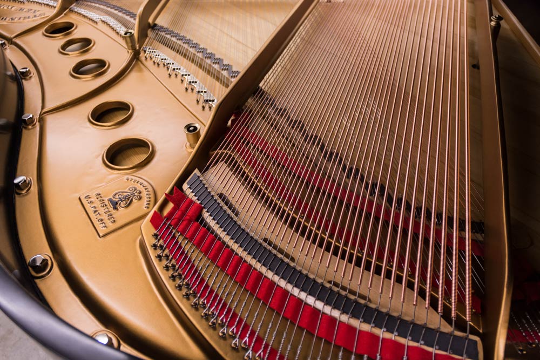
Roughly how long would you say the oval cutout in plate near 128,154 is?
7.9 cm or so.

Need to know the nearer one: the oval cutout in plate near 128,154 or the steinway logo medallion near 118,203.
The steinway logo medallion, by the look of it.

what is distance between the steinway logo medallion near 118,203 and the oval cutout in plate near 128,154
I get 13.8 cm.

